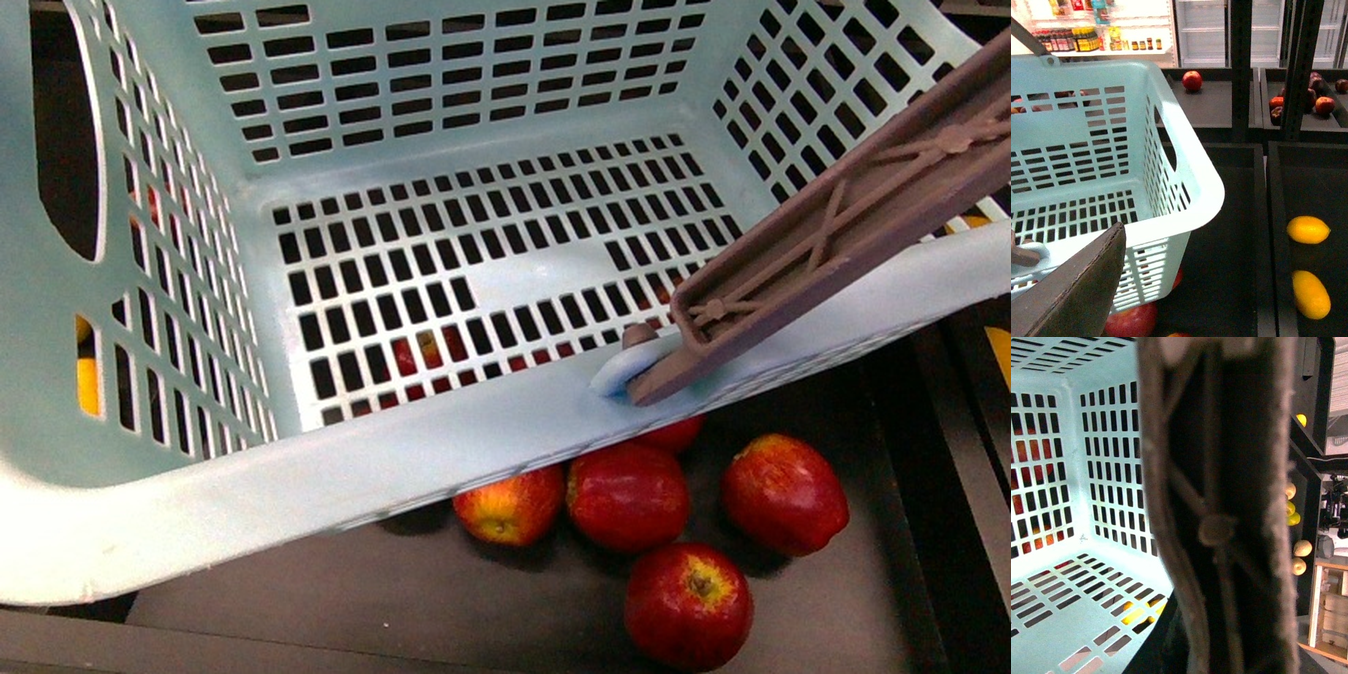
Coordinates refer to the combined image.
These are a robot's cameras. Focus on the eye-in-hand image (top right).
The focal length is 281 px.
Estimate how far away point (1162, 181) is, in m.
0.346
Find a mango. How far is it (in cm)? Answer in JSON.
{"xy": [1310, 293], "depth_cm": 46.1}
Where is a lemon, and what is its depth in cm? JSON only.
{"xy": [1308, 230], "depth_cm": 57.8}
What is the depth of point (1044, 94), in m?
0.356
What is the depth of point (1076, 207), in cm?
43.9
